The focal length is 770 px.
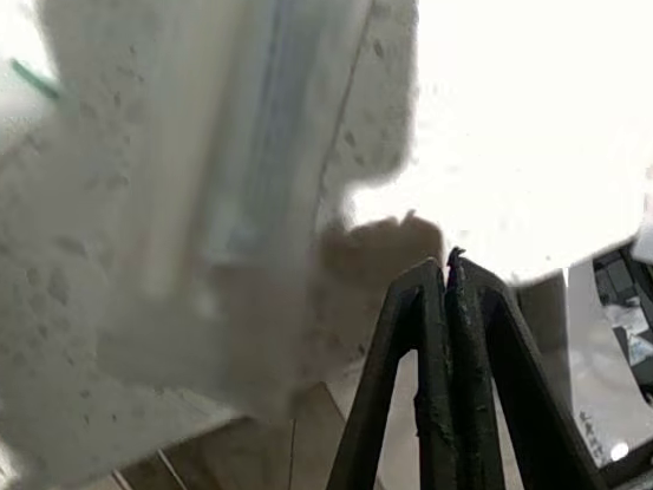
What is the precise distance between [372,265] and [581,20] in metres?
0.062

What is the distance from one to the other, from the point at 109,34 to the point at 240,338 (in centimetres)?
6.4

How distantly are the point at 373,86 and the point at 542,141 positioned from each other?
35 millimetres

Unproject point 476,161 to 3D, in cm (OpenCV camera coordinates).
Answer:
(3.0, -1.6, 15.3)

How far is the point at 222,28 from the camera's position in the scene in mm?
147

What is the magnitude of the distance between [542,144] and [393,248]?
0.118 ft

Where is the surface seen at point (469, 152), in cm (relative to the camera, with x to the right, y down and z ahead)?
(2.8, -1.8, 15.3)

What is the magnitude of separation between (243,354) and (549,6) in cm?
9.2

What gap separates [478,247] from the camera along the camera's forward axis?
158 mm

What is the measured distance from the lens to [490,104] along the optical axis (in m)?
0.150

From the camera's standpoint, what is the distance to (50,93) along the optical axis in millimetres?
151

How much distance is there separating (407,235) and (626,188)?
0.046 m

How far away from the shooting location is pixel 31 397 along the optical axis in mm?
169

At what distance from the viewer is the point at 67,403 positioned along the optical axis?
0.555 feet

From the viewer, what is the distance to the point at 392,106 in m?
0.151

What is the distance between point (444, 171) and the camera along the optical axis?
0.154m

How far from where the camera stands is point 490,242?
15.8 centimetres

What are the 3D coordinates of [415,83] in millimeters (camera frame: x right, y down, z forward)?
(17, -31, 150)
